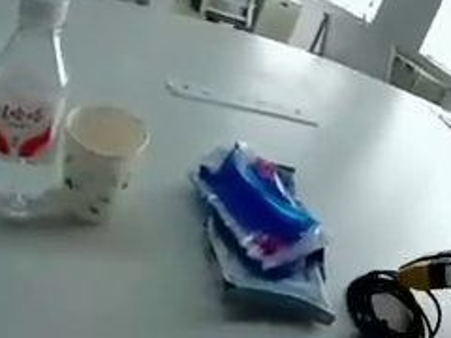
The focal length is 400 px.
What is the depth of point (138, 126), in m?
0.326
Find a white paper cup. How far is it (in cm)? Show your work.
Pixel: (106, 138)
Opposite edges: (102, 219), (107, 108)
Apparent size = √((107 − 102)² + (219 − 108)²) = 111 px
True size ≈ 9.4 cm
Distance = focal length × true size / apparent size = 400 × 9.4 / 111 = 33.9 cm
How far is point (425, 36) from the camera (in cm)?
243.0
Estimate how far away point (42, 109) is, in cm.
25.3
